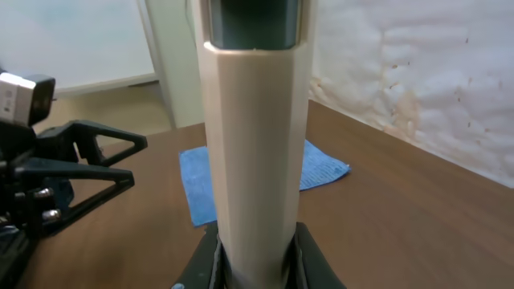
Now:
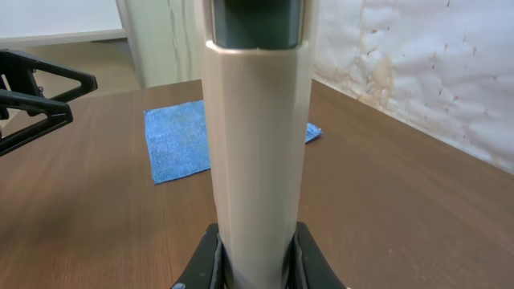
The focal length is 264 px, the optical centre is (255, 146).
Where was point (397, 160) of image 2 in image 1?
[430, 195]
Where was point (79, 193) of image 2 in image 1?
[127, 237]
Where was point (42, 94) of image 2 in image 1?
[102, 154]
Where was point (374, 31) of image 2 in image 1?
[395, 66]
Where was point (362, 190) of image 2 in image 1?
[396, 230]
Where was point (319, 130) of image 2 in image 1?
[347, 166]
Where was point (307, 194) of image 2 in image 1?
[340, 235]
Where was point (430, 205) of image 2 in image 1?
[470, 245]
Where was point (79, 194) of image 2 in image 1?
[126, 239]
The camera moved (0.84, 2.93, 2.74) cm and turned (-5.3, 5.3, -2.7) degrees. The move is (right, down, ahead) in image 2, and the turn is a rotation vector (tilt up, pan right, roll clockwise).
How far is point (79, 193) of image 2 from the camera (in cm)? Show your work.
Match in image 1: (127, 237)
Lens distortion: small
Corrected for the turn = (127, 237) rotated by (5.3, -5.3, 2.7) degrees = (96, 208)
Parallax in x = 96 - 79 = 17 px
Pixels from centre = 96 - 255 = -159 px
Depth = (focal length · move right - pixels from centre · move ahead) / parallax = (264 · 0.84 - (-159) · 2.74) / 17 = (221.76 - (-435.66)) / 17 = 657.42 / 17 = 38.7 cm
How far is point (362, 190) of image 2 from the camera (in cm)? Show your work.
Match in image 1: (396, 230)
Lens distortion: small
Corrected for the turn = (396, 230) rotated by (5.3, -5.3, 2.7) degrees = (360, 206)
Parallax in y = 206 - 190 = 16 px
Pixels from centre = 206 - 146 = 60 px
Depth = (focal length · move down - pixels from centre · move ahead) / parallax = (264 · 2.93 - 60 · 2.74) / 16 = (773.52 - 164.4) / 16 = 609.12 / 16 = 38.1 cm
